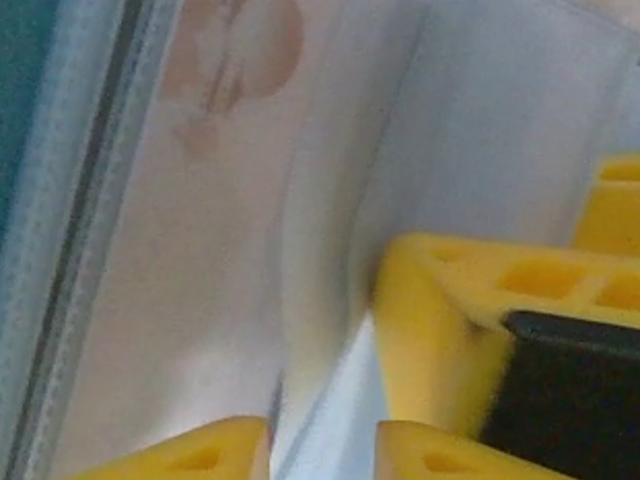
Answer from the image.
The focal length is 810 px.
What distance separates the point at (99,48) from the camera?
8.1 cm

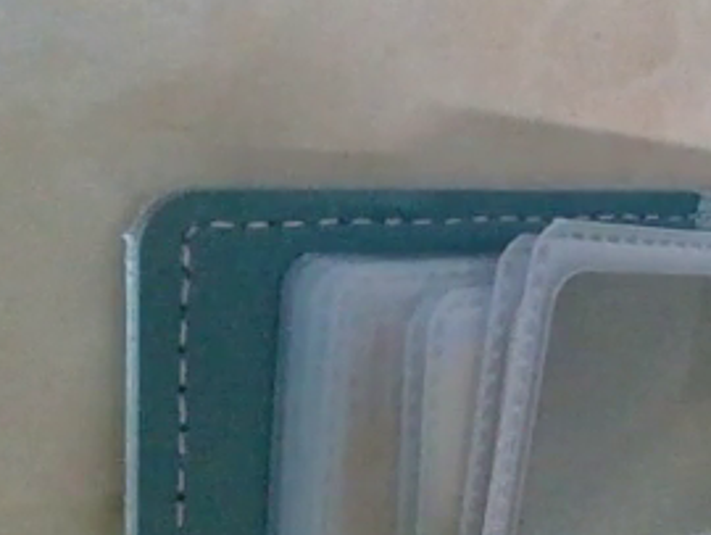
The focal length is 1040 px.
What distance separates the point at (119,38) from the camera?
7.8 cm

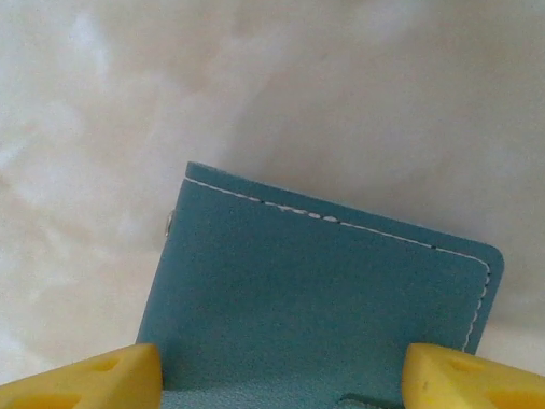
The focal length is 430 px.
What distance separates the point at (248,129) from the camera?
11.0 cm

